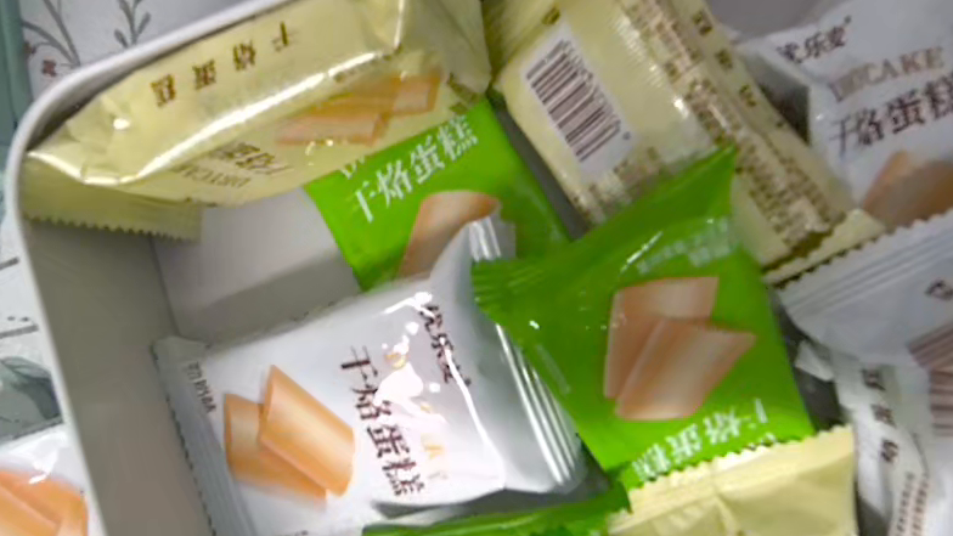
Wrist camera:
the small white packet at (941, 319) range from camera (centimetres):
14.9
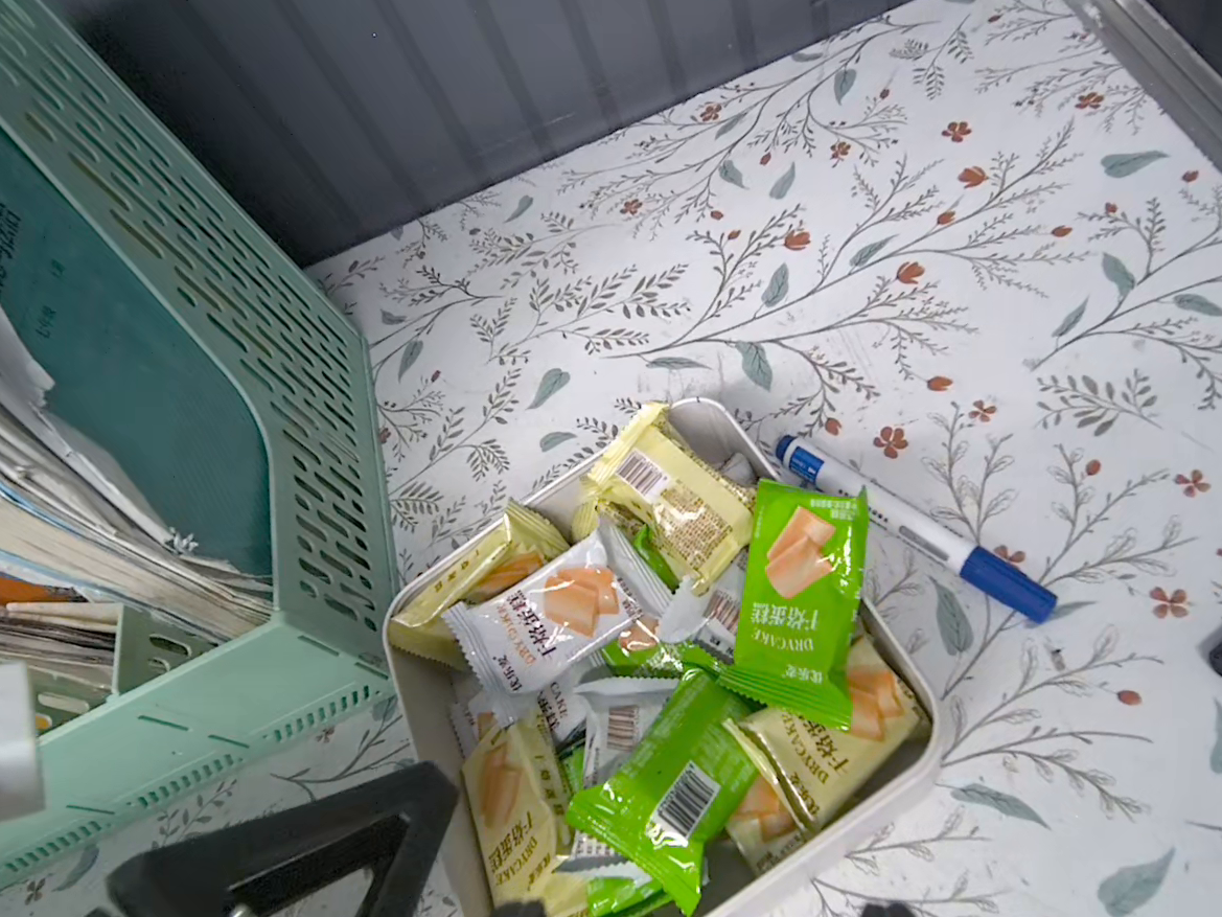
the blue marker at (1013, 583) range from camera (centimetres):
29.6
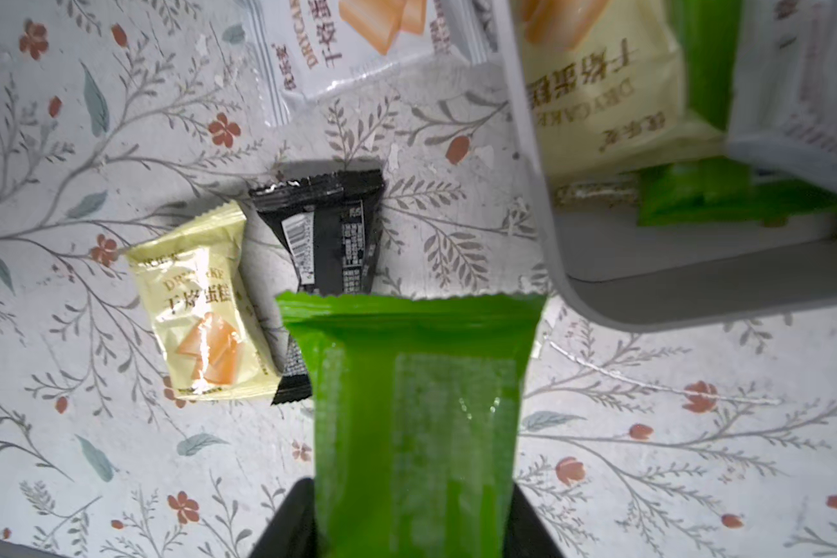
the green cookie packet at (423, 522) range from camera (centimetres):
6.7
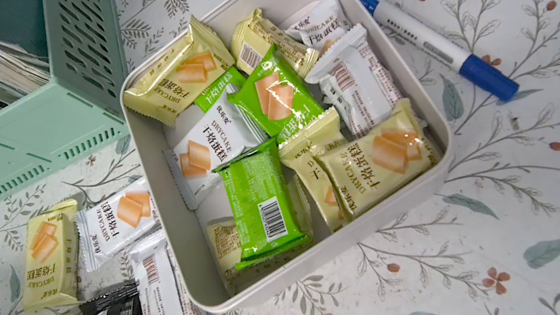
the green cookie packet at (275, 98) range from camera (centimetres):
27.8
